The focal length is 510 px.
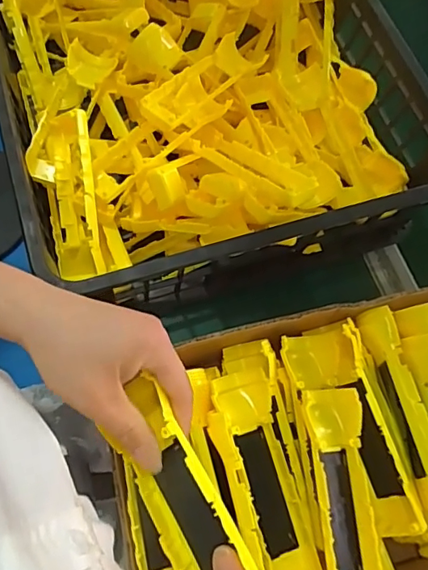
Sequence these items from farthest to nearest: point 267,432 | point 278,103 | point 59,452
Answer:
1. point 278,103
2. point 267,432
3. point 59,452

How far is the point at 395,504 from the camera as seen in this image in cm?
46.2

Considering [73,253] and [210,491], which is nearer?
[210,491]

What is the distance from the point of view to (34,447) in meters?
0.267

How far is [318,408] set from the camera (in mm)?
457

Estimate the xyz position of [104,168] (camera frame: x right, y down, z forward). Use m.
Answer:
(-0.106, -0.113, 0.471)

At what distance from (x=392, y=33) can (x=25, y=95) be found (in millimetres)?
424

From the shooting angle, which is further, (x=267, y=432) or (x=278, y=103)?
(x=278, y=103)

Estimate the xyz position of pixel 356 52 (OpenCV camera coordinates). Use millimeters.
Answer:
(167, -274, 583)

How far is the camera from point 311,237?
500 millimetres

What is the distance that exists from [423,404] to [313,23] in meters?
0.453

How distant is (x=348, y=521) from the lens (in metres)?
0.445

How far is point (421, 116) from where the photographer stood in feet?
1.717

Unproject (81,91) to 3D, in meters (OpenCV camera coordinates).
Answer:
(-0.149, -0.217, 0.533)

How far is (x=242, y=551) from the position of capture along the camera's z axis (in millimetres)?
293

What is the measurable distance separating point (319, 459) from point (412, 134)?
13.47 inches

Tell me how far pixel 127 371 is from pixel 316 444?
200 mm

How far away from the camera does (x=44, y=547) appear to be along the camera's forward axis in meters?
0.241

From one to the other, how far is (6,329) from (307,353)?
0.916 ft

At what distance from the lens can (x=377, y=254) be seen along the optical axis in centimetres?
59.0

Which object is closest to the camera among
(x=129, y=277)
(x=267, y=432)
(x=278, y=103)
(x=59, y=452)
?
(x=59, y=452)

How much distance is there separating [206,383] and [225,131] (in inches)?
9.96

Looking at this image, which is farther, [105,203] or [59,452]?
[105,203]
